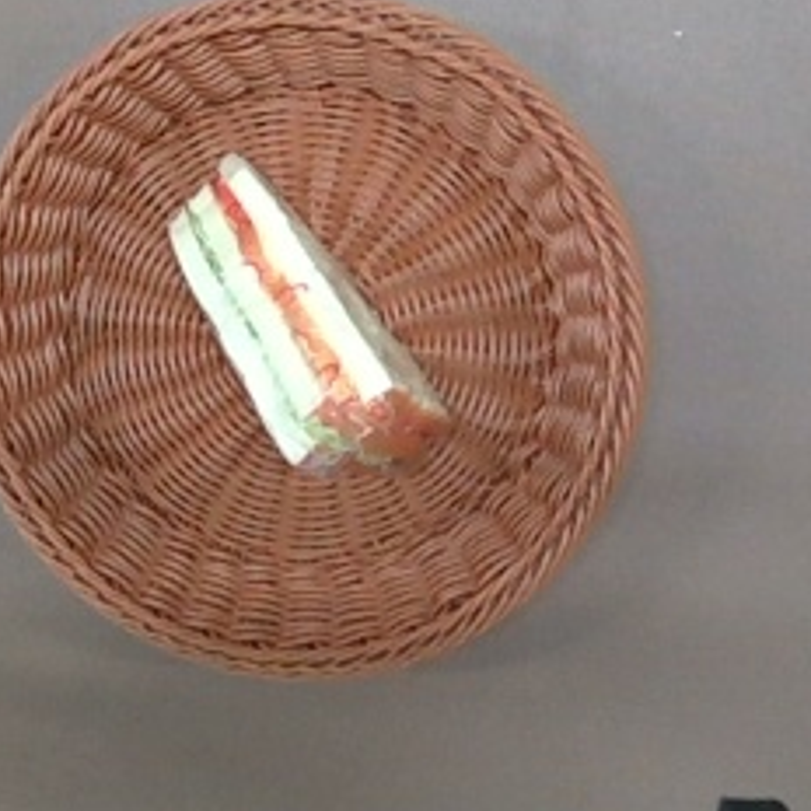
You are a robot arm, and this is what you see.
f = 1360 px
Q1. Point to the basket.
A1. (124, 421)

